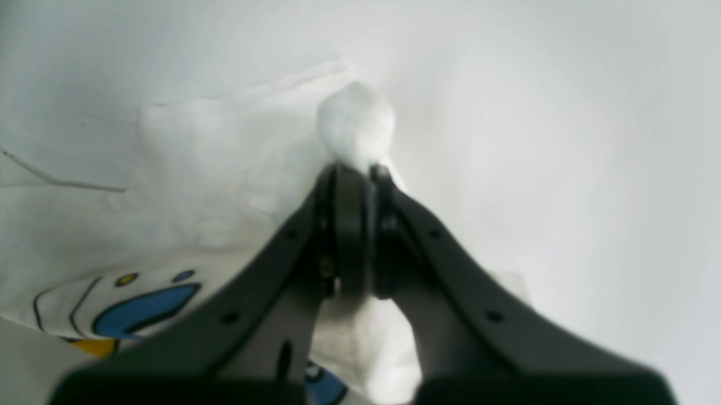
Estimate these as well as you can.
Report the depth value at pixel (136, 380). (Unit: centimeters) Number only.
3.9
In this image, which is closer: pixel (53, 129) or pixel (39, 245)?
pixel (39, 245)
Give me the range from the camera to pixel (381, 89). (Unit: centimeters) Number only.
24.8
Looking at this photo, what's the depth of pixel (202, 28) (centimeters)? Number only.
26.3
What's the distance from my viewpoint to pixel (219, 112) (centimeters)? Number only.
23.7
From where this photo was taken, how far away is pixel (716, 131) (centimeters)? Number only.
24.1
